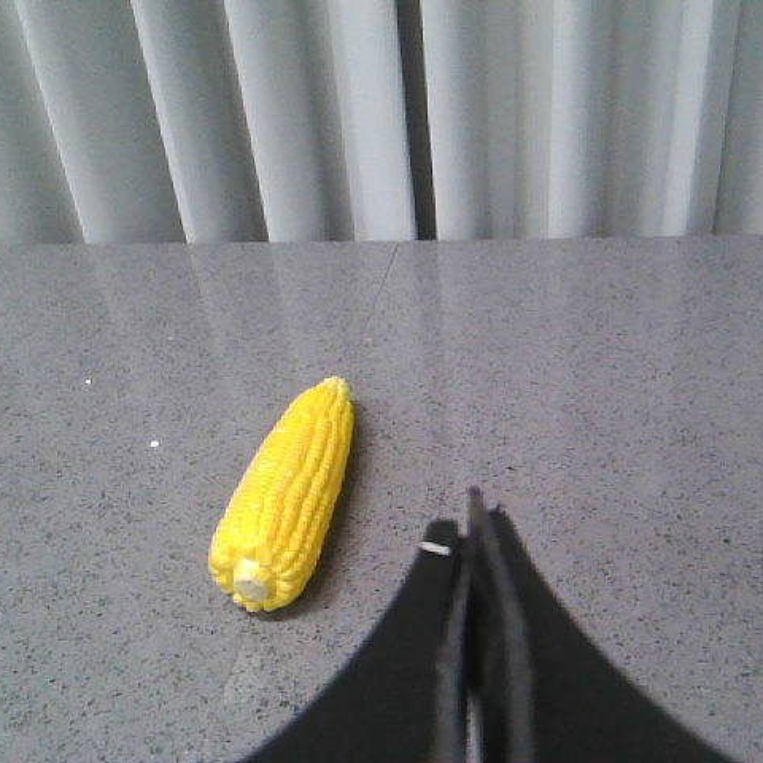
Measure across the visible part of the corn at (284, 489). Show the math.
Actual span: about 4.8 cm
Edge pixels: (247, 472), (331, 512)
Span in the image = sqrt((331 - 247)^2 + (512 - 472)^2) = 93 px
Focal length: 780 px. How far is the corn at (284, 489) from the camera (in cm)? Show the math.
Depth = focal length * actual span / span in the image = 780 * 4.8 / 93 = 40.3 cm
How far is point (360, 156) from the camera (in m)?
0.755
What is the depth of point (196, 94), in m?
0.741
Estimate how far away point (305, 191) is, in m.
0.787
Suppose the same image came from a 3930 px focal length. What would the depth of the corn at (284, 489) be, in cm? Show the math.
Depth = focal length * actual span / span in the image = 3930 * 4.8 / 93 = 202.8 cm
